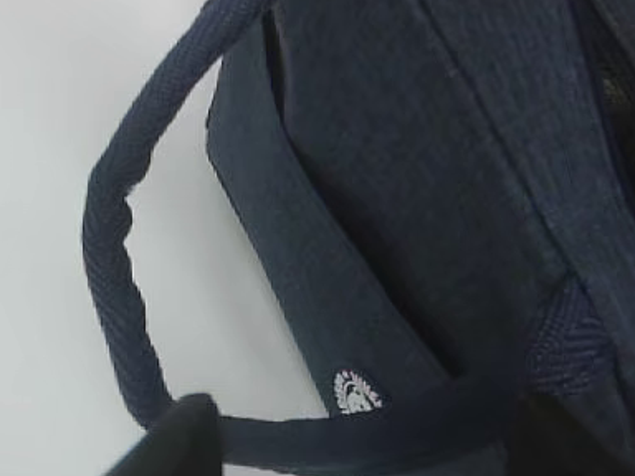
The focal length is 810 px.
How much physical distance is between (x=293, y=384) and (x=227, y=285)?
0.051 m

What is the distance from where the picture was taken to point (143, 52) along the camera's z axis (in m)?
0.379

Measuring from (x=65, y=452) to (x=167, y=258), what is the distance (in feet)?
0.289

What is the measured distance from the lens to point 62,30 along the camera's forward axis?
0.380m

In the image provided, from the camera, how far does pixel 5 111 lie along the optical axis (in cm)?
36.9

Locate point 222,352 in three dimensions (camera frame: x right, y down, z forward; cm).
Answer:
(-4.0, 4.9, 34.7)

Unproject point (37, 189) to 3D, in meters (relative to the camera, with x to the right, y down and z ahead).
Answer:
(-0.122, -0.021, 0.361)

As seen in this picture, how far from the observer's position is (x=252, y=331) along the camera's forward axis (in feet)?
1.148

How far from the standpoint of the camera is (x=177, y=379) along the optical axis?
1.125 feet

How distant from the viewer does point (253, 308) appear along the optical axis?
35.2 cm

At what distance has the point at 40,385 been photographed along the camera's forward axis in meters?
0.339

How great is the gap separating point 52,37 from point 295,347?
0.593 ft

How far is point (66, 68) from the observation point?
37.5 centimetres

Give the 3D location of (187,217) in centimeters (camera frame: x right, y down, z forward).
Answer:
(-5.7, -0.9, 36.1)

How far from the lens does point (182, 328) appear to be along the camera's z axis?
0.349 metres
